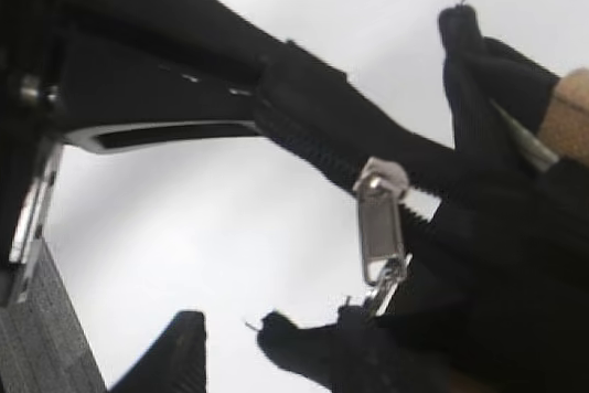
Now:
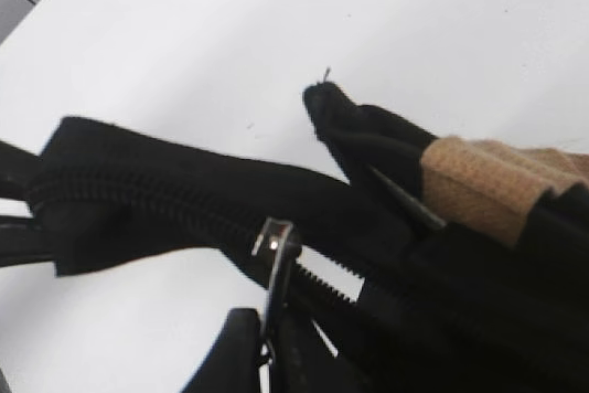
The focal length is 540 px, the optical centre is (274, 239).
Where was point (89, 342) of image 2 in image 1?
[146, 264]
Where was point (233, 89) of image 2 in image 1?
[308, 29]
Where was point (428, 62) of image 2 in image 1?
[516, 17]
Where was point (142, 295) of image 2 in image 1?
[200, 224]
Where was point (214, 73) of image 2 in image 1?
[291, 11]
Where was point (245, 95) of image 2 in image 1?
[320, 36]
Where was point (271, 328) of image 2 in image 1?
on the gripper
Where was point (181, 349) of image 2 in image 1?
[234, 279]
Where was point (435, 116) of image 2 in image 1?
hidden
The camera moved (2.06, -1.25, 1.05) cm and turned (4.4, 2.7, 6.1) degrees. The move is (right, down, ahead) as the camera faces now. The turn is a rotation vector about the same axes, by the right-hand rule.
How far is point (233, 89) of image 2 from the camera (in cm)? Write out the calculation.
Same point in image 1: (308, 29)
Lens distortion: small
With the camera's turn undone = (308, 29) rotated by (-4.4, -2.7, -6.1) degrees = (262, 75)
Shift in x = 262 - 233 = 29 px
Pixels from centre = 262 - 274 = -12 px
Depth = (focal length * move right - pixels from centre * move ahead) / shift = (540 * 2.06 - (-12) * 1.05) / 29 = (1112.4 - (-12.6)) / 29 = 1125 / 29 = 38.8 cm
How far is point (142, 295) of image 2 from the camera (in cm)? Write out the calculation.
Same point in image 1: (200, 224)
Lens distortion: small
With the camera's turn undone = (200, 224) rotated by (-4.4, -2.7, -6.1) degrees = (175, 275)
Shift in x = 175 - 142 = 33 px
Pixels from centre = 175 - 274 = -99 px
Depth = (focal length * move right - pixels from centre * move ahead) / shift = (540 * 2.06 - (-99) * 1.05) / 33 = (1112.4 - (-103.95)) / 33 = 1216.35 / 33 = 36.9 cm
